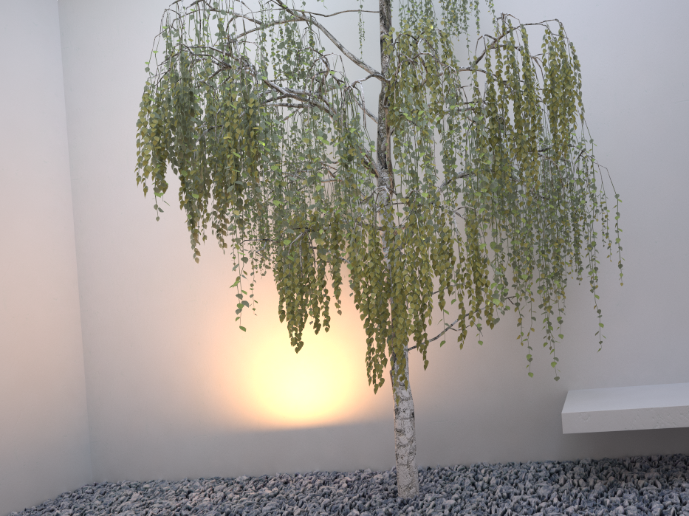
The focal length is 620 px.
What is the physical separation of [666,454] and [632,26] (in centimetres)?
250

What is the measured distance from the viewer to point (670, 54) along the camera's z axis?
3306mm

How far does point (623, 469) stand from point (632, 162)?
1.75m

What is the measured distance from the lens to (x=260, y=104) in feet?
8.74

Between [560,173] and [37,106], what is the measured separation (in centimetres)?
346

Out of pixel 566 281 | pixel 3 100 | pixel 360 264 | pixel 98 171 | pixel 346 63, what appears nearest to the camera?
pixel 360 264

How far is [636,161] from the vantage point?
3.35 meters

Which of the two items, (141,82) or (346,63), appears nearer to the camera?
(346,63)

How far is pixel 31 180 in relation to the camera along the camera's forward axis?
453 centimetres

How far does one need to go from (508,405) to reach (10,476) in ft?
9.50

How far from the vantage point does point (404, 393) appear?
322 cm

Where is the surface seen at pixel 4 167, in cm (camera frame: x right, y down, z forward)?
(-195, -51, 437)

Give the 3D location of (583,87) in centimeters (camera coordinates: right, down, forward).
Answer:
(135, -101, 349)

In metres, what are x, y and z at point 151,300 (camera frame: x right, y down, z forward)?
(-1.22, 0.29, 4.52)

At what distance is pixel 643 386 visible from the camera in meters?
3.22

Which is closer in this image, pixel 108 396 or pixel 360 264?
pixel 360 264

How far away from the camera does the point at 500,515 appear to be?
270cm

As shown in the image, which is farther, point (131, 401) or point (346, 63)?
point (131, 401)

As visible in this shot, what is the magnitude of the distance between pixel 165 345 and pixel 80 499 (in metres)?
1.03

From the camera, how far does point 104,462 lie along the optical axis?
15.1 feet

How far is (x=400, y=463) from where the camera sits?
10.5ft

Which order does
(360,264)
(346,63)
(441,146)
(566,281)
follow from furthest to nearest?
(346,63) > (441,146) > (566,281) > (360,264)

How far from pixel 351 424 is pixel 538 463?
3.91 ft
